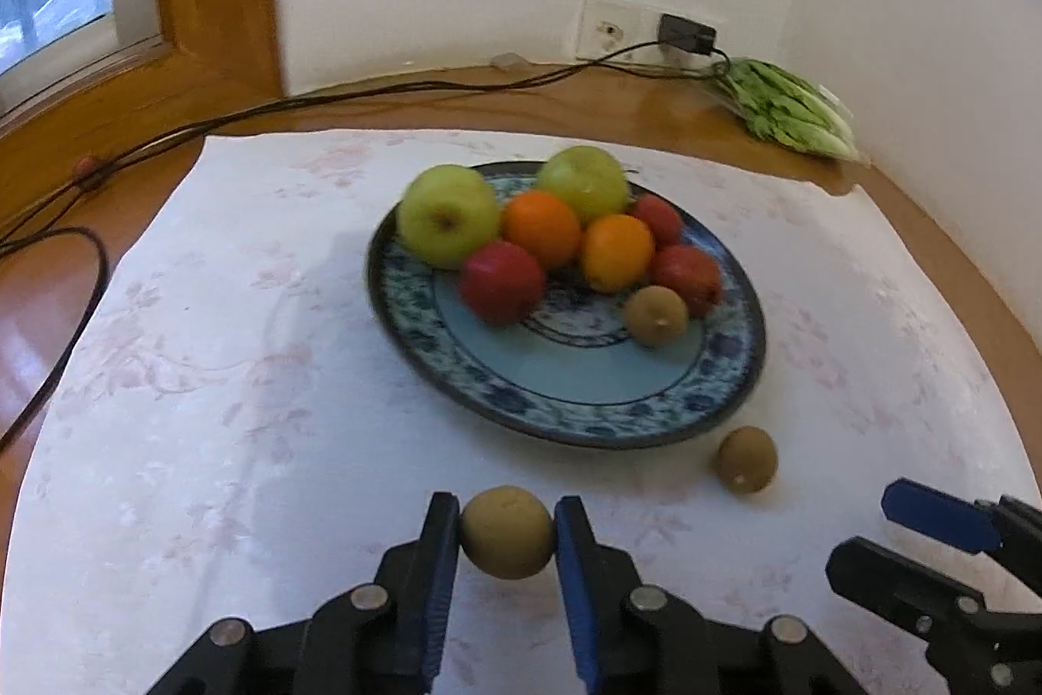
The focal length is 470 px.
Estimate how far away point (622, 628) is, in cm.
7.4
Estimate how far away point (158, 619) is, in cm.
10.6
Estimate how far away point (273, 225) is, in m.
0.216
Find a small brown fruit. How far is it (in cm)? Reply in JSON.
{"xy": [744, 463], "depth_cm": 15.0}
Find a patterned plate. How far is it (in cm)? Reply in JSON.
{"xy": [569, 377], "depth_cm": 17.5}
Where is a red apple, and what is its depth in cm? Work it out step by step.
Location: (502, 286)
Edge pixels: (470, 256), (533, 309)
Apparent size = √((533 − 470)² + (309 − 256)²) = 82 px
True size ≈ 3.1 cm
Depth = focal length × true size / apparent size = 470 × 3.1 / 82 = 17.8 cm
